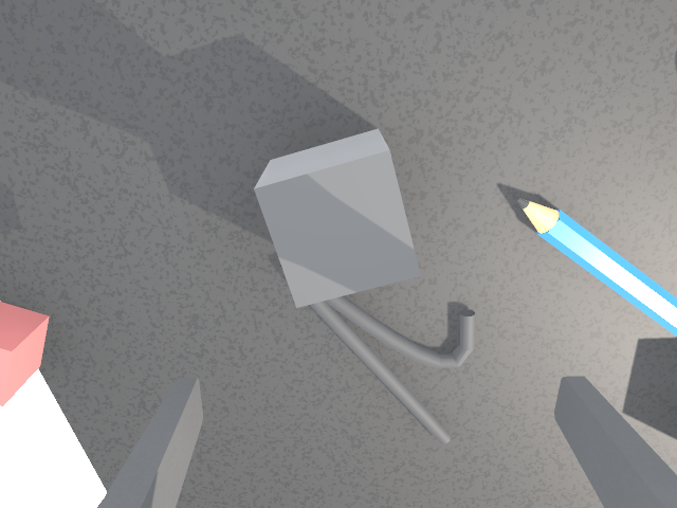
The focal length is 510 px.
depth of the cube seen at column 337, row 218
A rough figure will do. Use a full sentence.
The estimated depth of the cube seen at column 337, row 218 from the camera is 132 mm.
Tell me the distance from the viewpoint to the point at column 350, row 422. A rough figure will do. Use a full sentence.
Seen from the camera, the point at column 350, row 422 lies at a depth of 201 mm.
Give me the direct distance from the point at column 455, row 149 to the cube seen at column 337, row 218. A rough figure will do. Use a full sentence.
A string stretched from the point at column 455, row 149 to the cube seen at column 337, row 218 would measure 53 mm.
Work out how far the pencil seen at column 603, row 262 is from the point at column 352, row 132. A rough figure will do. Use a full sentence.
The distance separating the pencil seen at column 603, row 262 and the point at column 352, row 132 is roughly 92 mm.
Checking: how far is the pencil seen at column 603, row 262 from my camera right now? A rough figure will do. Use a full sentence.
In camera coordinates, the pencil seen at column 603, row 262 has a depth of 165 mm.
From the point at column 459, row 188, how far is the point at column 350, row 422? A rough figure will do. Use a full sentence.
The direct distance between the point at column 459, row 188 and the point at column 350, row 422 works out to 101 mm.
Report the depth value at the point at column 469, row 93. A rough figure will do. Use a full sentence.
The estimated depth of the point at column 469, row 93 from the camera is 154 mm.
